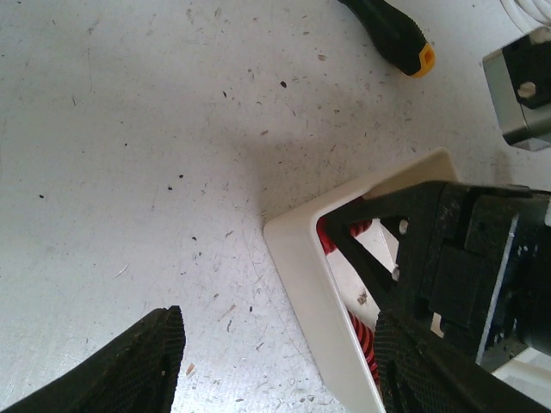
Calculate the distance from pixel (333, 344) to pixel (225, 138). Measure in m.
approx. 0.138 m
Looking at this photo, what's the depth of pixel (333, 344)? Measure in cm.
approx. 18.9 cm
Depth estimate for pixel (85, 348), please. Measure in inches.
approx. 6.6 in
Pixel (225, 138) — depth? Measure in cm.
approx. 20.9 cm
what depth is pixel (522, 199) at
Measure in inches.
approx. 4.8 in
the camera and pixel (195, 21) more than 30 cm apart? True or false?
false
